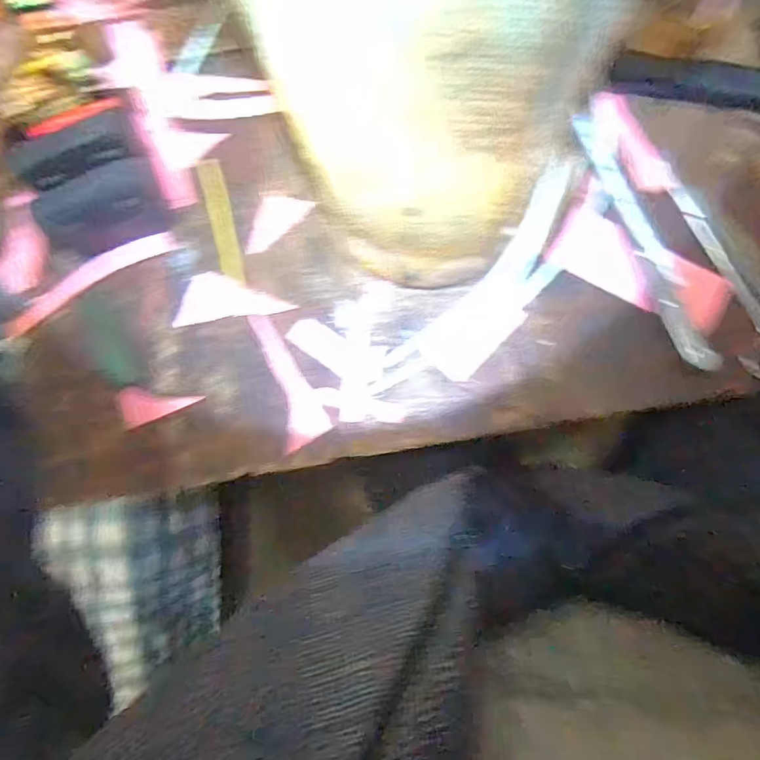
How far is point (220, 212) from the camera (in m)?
0.453
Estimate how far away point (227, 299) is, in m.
0.442
